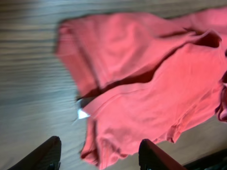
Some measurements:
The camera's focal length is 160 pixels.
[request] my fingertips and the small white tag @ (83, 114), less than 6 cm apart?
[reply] No
